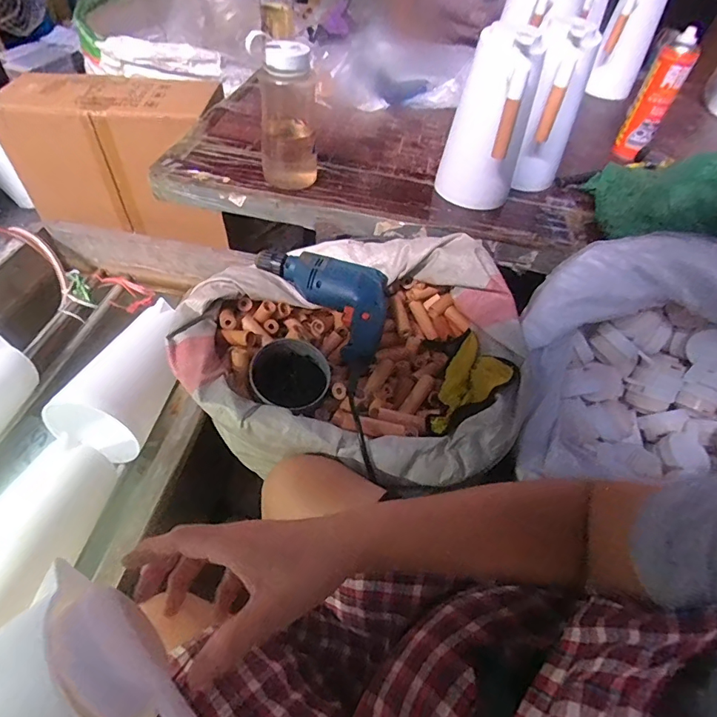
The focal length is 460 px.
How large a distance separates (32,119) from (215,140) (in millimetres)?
399

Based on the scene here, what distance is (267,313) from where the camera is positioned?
2.251 feet

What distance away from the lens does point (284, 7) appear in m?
0.972

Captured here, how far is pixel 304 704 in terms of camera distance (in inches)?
15.62

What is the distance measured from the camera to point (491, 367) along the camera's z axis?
620 millimetres

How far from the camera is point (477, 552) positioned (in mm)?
349

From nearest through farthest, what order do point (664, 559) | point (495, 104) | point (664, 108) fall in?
point (664, 559) → point (495, 104) → point (664, 108)

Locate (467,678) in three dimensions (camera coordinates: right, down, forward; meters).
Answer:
(0.080, 0.237, 0.339)

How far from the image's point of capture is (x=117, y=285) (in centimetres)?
90.8

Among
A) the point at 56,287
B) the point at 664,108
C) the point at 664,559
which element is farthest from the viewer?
the point at 664,108

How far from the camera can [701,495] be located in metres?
0.287

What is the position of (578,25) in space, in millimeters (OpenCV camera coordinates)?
(384, -583, 802)

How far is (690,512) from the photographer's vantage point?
28.3cm

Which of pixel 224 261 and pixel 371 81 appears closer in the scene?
pixel 224 261

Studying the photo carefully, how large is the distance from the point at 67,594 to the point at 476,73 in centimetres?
80.7

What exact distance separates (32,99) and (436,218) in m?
0.884

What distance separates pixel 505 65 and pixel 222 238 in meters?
0.755

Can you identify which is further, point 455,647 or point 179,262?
point 179,262

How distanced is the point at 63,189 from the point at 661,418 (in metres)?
1.318

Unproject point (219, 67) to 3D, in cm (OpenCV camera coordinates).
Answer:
(-35.1, -73.6, 115.8)

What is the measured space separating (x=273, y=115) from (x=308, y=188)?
0.416 ft

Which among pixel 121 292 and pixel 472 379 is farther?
pixel 121 292

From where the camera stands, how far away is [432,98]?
45.87 inches
